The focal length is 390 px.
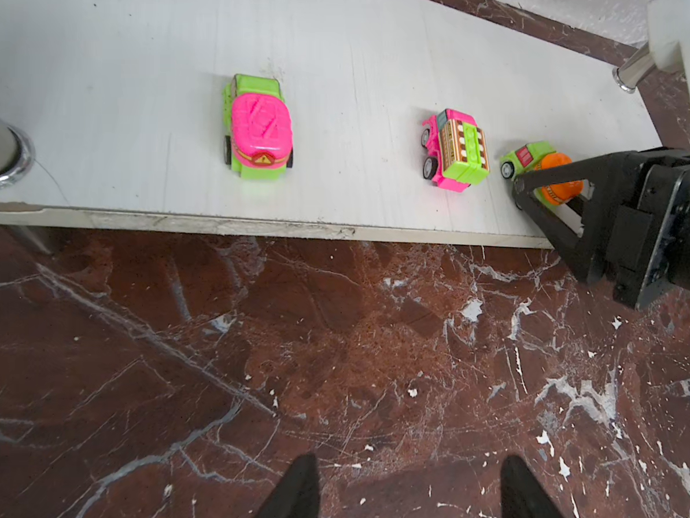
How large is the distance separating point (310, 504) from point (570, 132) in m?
0.33

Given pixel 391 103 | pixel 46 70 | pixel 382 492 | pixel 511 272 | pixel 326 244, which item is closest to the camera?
pixel 46 70

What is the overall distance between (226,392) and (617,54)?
65.2cm

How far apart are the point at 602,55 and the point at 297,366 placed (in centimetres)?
57.8

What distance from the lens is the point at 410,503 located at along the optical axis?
0.23 meters

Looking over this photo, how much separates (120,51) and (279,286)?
138 mm

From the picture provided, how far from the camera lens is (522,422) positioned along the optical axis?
0.26m

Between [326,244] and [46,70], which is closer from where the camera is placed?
[46,70]

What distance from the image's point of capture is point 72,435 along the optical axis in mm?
208

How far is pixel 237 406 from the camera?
0.746 ft

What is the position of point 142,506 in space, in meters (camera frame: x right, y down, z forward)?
(-0.092, 0.108, 0.203)

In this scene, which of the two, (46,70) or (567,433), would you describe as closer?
(46,70)

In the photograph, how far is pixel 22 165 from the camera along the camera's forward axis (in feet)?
0.60

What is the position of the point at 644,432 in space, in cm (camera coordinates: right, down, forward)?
(24.9, 13.6, 28.6)

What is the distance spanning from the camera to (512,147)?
0.27 metres

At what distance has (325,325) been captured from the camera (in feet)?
0.84

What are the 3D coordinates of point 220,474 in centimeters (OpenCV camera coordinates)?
(-6.1, 10.3, 21.4)

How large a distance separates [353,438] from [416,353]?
65 millimetres

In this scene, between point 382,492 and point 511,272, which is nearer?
point 382,492

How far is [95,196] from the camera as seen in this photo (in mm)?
185

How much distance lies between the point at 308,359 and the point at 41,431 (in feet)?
0.40

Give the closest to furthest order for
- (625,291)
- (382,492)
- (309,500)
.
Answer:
1. (309,500)
2. (625,291)
3. (382,492)

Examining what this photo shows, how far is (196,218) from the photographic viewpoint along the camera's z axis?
0.19m
